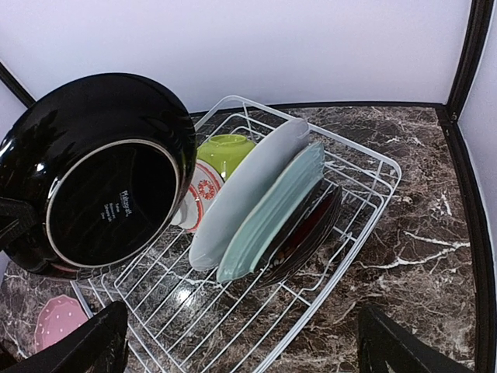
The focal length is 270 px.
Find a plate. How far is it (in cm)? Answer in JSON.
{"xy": [261, 167], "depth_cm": 22.4}
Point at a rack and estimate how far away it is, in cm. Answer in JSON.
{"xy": [192, 322], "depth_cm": 36.7}
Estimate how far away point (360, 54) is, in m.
0.43
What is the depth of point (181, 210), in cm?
34.2
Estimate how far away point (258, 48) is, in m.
0.47
